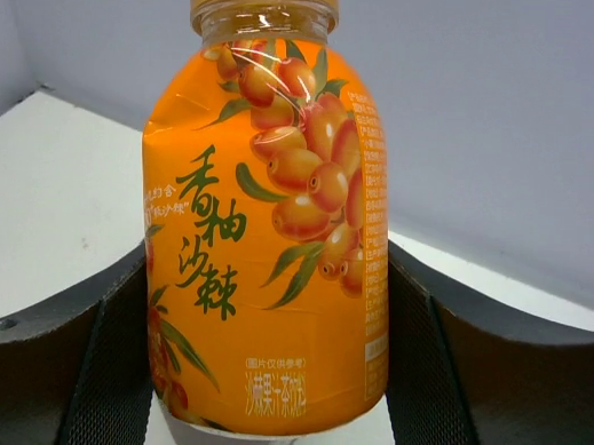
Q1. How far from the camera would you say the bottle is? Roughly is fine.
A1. 89 mm.

